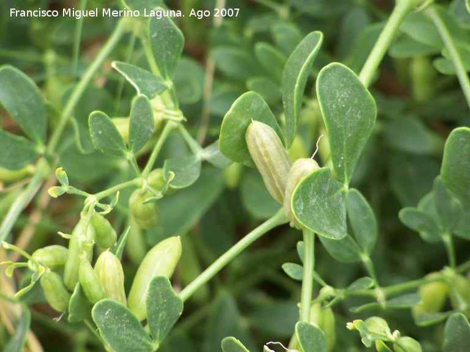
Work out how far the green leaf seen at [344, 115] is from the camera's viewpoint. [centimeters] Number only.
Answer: 19.5
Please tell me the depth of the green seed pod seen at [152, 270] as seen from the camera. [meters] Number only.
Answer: 0.204
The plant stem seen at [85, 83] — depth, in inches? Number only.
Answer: 10.3
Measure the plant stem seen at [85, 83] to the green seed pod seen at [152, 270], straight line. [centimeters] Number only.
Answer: 8.2
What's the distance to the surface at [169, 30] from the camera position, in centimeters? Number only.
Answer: 21.7
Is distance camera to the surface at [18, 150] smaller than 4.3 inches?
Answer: no
